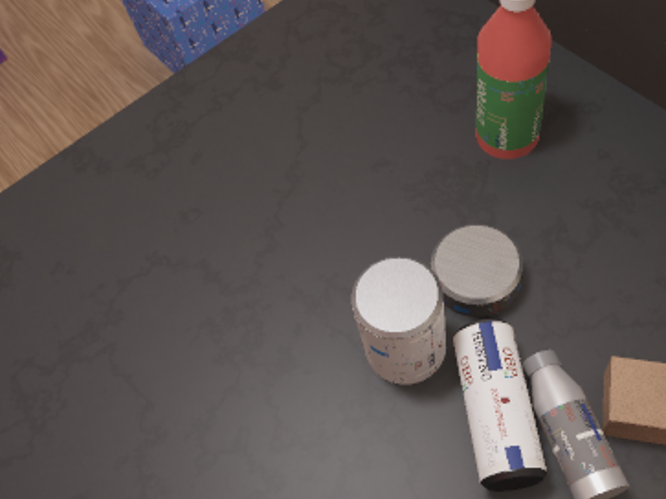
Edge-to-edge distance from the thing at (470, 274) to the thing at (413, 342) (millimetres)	18
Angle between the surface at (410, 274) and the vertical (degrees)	90
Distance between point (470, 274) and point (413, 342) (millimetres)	119
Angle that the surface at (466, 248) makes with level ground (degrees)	0
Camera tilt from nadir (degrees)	32
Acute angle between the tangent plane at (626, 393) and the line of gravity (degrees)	90
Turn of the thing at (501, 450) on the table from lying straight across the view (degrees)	85
